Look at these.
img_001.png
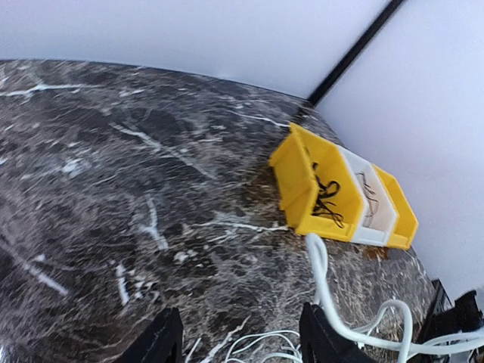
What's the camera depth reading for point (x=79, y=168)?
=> roughly 25.7 cm
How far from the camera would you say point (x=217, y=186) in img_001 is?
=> roughly 35.5 cm
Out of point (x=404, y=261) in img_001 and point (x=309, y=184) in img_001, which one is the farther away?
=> point (x=404, y=261) in img_001
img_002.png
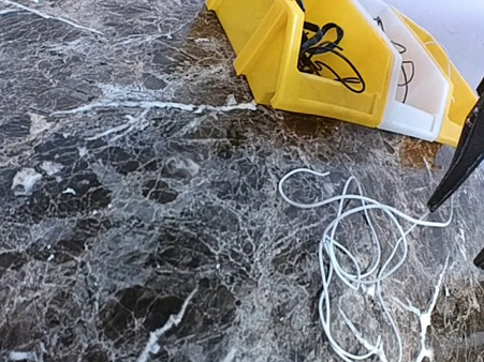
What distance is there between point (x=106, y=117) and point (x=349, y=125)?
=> roughly 22.6 cm
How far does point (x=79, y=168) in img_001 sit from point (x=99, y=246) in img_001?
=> roughly 9.7 cm
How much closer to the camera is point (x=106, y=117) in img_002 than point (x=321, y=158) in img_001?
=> 27.0 cm
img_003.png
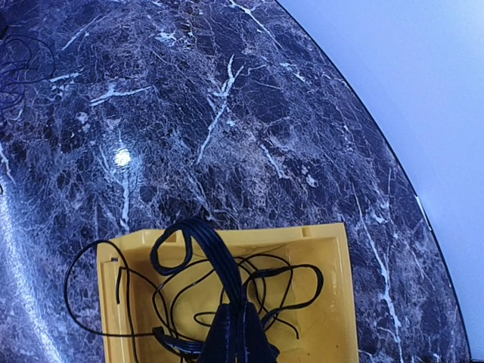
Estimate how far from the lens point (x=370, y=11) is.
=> roughly 30.3 cm
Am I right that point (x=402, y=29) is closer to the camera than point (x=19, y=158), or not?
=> no
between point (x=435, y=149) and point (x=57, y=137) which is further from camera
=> point (x=435, y=149)
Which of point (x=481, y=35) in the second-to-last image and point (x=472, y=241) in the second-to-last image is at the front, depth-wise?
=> point (x=472, y=241) in the second-to-last image
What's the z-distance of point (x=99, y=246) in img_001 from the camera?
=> roughly 22.2 cm
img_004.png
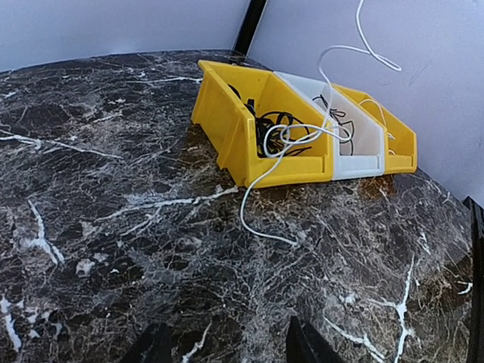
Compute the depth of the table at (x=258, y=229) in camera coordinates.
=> roughly 28.1 cm
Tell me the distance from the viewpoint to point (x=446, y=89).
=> roughly 54.1 cm
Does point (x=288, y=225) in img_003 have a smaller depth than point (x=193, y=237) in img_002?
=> no
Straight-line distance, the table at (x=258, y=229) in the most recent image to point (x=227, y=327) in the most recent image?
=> roughly 10.6 cm
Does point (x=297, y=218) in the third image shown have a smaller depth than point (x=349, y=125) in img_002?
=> yes
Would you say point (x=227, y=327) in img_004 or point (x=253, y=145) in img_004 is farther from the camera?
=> point (x=253, y=145) in img_004
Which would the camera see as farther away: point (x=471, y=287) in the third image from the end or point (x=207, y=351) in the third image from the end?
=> point (x=471, y=287) in the third image from the end
